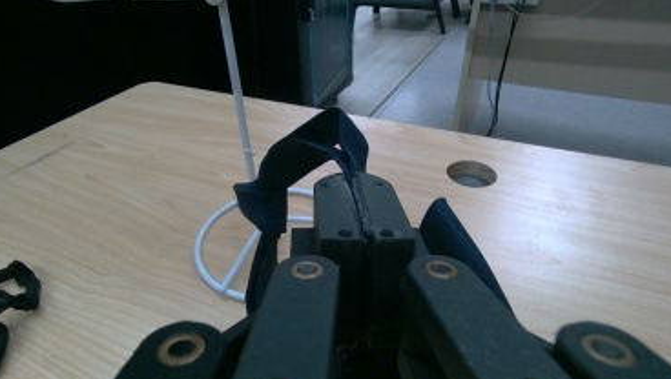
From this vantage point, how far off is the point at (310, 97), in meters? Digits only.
1.70
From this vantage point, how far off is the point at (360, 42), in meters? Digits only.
2.85
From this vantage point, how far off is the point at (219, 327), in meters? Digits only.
0.27
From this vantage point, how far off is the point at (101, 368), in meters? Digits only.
0.25
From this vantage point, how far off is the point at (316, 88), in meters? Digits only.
1.75
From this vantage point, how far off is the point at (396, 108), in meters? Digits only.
1.96
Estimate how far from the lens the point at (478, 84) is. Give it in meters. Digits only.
1.59
